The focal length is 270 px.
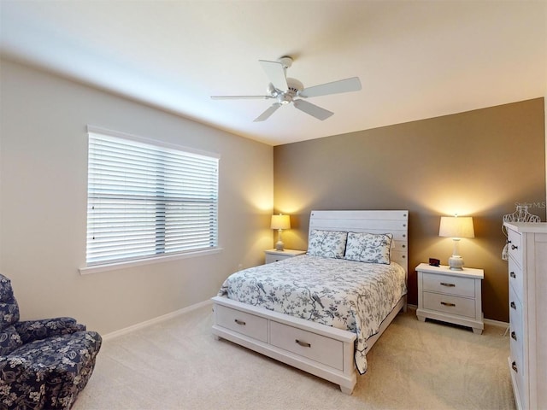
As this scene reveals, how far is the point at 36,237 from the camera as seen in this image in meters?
2.40

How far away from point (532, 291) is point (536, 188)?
2.15 meters

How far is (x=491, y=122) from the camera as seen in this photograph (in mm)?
3209

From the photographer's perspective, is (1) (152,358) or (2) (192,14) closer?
(2) (192,14)

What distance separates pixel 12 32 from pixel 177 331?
2.97 meters

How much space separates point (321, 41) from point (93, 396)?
122 inches

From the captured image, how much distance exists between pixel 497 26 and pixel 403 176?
222 cm

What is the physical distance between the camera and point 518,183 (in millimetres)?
3064

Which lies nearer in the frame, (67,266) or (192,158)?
(67,266)

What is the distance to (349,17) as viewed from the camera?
173 centimetres

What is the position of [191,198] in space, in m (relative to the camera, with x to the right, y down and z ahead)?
(-1.16, -0.09, 3.80)

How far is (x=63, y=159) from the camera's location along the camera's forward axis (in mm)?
2562

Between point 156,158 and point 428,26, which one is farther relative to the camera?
point 156,158

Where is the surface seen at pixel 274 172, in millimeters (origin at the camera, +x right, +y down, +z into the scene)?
(25, -636, 5176)

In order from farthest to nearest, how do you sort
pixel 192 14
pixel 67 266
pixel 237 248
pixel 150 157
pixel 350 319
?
1. pixel 237 248
2. pixel 150 157
3. pixel 67 266
4. pixel 350 319
5. pixel 192 14

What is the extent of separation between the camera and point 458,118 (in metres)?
3.41

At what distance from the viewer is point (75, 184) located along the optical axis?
2.64m

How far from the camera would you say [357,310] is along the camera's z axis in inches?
84.8

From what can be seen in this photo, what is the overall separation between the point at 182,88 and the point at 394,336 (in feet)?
11.3

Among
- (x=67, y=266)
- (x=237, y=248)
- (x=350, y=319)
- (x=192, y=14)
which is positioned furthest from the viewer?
(x=237, y=248)

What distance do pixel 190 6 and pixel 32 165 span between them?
78.2 inches

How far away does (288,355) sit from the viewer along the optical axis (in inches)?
90.1

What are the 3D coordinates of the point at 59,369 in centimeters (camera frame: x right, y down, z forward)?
(-133, 102, 166)
